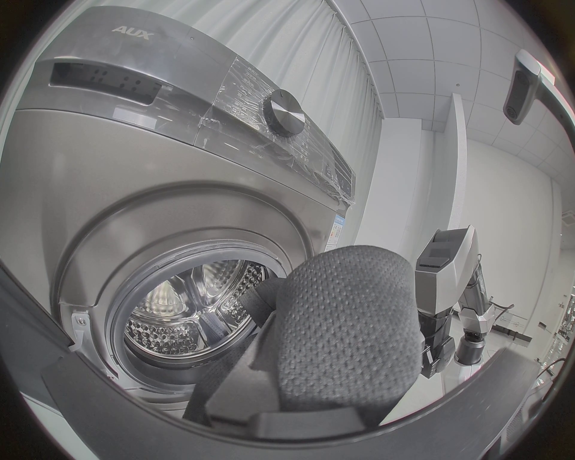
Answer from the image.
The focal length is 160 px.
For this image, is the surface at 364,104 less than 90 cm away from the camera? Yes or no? no
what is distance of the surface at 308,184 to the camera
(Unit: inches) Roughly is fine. Around 10 in.
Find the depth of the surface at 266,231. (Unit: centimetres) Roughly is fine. The depth is 23 cm.
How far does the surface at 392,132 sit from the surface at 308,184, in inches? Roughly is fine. 125 in or so.
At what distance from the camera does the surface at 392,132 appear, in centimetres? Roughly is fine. 220 cm or so.
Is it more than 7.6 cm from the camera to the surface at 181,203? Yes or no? yes
